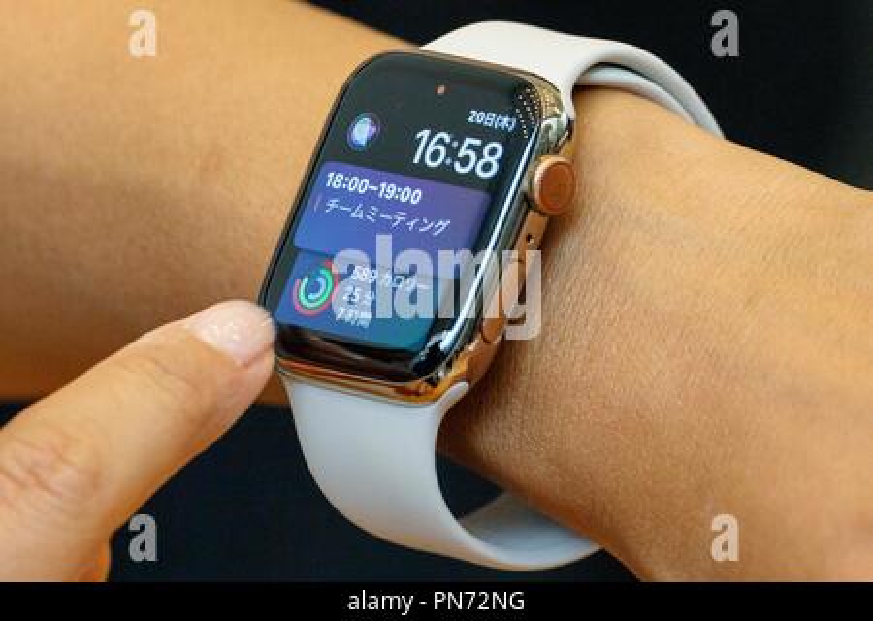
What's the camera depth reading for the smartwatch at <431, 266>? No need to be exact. 240 mm.
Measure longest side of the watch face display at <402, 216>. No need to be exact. 42 mm.
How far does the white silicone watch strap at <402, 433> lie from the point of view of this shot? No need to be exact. 241 mm.
